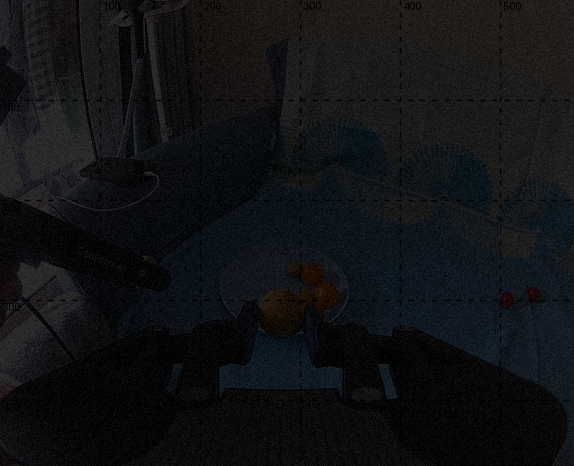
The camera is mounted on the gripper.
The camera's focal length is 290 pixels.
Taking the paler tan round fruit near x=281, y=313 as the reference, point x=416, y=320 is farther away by 273 mm.
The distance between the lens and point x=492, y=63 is 494 mm.
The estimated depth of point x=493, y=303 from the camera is 410 mm.
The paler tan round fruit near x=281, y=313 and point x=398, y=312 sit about 348 mm from each other.
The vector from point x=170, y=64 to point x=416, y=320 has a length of 1072 mm.
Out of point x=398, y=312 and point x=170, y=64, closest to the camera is point x=398, y=312.
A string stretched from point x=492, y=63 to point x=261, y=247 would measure 704 mm.
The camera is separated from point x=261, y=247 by 499 mm.
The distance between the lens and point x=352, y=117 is 689 mm.
